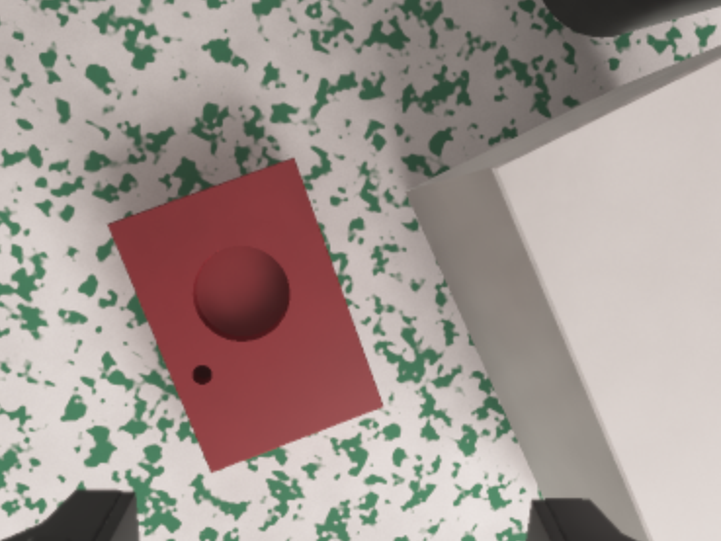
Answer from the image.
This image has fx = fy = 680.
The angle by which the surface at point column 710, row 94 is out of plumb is 90 degrees.
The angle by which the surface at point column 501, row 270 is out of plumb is 0 degrees.
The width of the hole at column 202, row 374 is 7 millimeters.
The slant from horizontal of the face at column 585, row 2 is 83 degrees.
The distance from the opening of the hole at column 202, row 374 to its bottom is 10 millimeters.
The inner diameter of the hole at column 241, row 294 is 31 millimeters.
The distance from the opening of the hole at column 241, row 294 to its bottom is 12 millimeters.
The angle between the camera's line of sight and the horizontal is 81 degrees.
